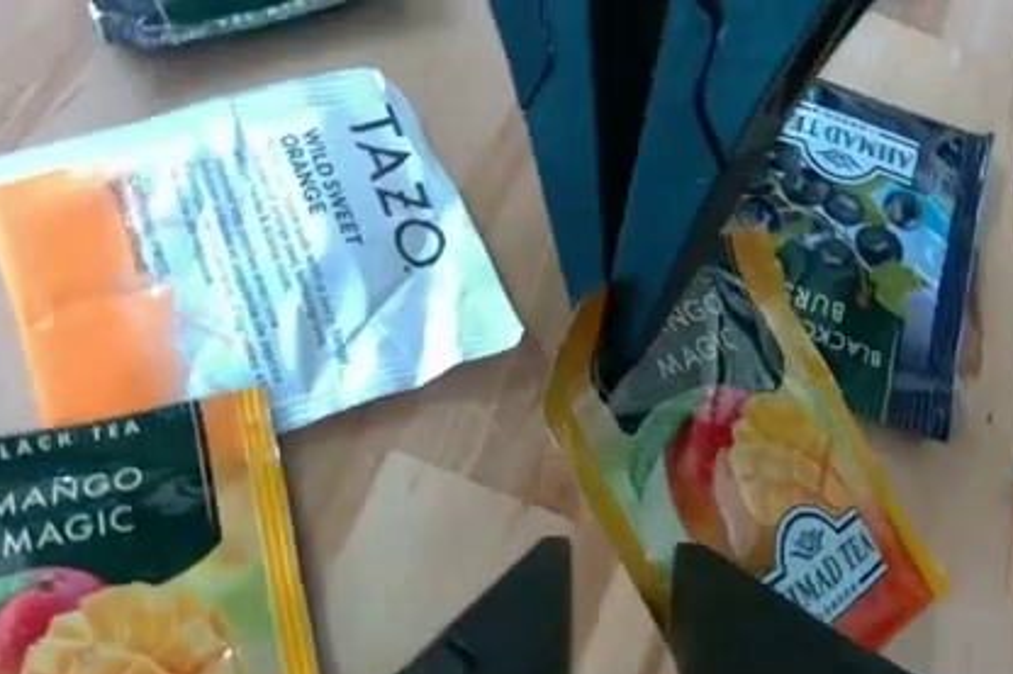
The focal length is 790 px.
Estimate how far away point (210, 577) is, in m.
0.124
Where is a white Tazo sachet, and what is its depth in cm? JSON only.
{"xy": [237, 244], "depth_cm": 14.4}
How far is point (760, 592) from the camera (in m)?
0.088
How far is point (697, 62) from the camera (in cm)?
8.6
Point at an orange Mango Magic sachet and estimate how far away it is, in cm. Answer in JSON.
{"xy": [719, 451], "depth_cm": 12.2}
